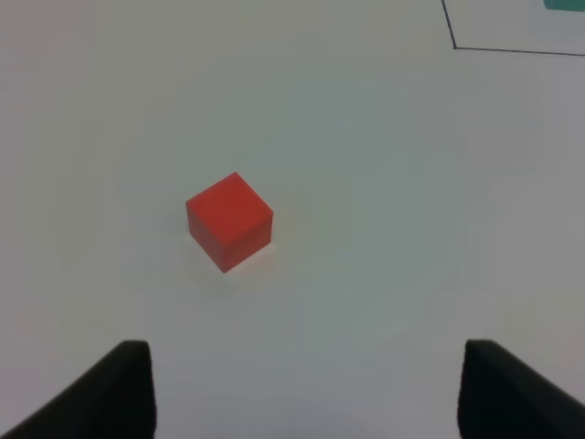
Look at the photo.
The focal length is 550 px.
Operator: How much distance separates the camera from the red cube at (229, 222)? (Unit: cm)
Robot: 33.1 cm.
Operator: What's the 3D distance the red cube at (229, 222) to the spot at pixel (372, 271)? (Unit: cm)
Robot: 10.0 cm.
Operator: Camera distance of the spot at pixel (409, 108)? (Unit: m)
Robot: 0.445 m.
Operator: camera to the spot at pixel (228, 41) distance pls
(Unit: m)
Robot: 0.469 m.
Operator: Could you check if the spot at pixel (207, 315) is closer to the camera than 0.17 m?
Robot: No.
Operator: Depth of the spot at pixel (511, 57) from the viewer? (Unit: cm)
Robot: 48.7 cm.
